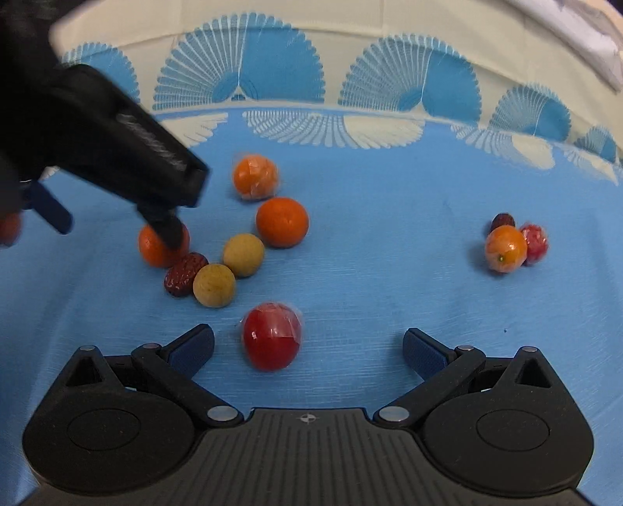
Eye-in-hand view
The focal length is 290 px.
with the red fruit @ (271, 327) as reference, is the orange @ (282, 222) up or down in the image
up
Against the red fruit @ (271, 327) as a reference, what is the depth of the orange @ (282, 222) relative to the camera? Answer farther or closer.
farther
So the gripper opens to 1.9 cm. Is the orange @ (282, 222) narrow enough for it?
no
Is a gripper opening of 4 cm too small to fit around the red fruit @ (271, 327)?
no
